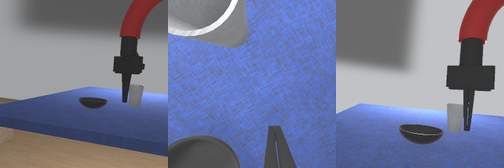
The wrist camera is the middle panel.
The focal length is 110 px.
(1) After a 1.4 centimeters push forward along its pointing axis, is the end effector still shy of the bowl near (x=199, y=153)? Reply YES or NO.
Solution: YES
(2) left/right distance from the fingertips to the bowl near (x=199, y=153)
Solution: Left: 0.122 meters
